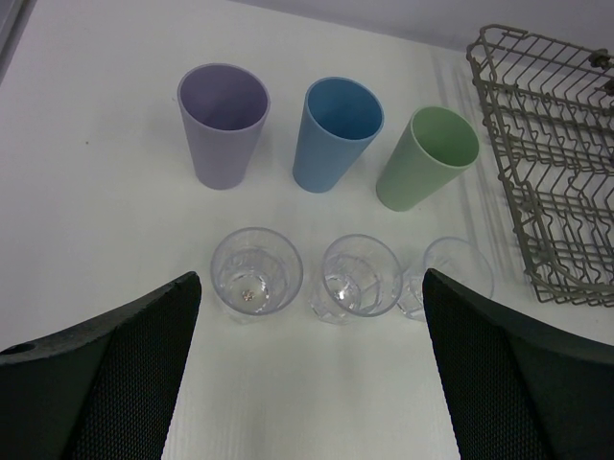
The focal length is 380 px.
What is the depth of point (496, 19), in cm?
66.9
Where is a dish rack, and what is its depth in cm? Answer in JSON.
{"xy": [544, 88], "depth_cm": 72.1}
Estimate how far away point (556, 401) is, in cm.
6.6
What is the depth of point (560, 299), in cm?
52.0
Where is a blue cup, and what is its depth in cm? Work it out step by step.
Position in the image: (342, 120)
Edges: (330, 188), (349, 79)
Span in the image = √((349 - 330)² + (188 - 79)²) = 111 px
True span ≈ 13.1 cm
Distance from the camera = focal length · true span / span in the image = 380 · 13.1 / 111 = 44.8 cm
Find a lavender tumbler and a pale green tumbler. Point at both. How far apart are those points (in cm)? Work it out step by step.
Lavender tumbler: at (224, 103), depth ≈ 40.9 cm
Pale green tumbler: at (437, 146), depth ≈ 46.7 cm
Gap across the image ≈ 25.4 cm
Depth gap = 46.7 - 40.9 = 5.8 cm
Total distance = √(gap across the image² + depth gap²) = √(25.4² + 5.8²) = 26.1 cm
